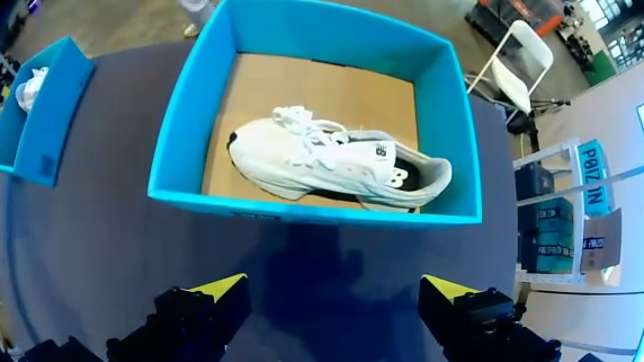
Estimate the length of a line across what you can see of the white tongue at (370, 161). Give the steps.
True span: about 5.3 cm
Edges: (346, 161), (394, 161)
Span in pixels = 394 - 346 = 48 px
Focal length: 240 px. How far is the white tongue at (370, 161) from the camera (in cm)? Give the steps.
Distance from the camera = focal length * true span / span in pixels = 240 * 5.3 / 48 = 26.5 cm
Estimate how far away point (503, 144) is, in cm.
49.0
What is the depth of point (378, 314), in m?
0.344
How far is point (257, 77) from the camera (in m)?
0.359
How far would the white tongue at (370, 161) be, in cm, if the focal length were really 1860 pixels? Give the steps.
Distance from the camera = focal length * true span / span in pixels = 1860 * 5.3 / 48 = 205.4 cm
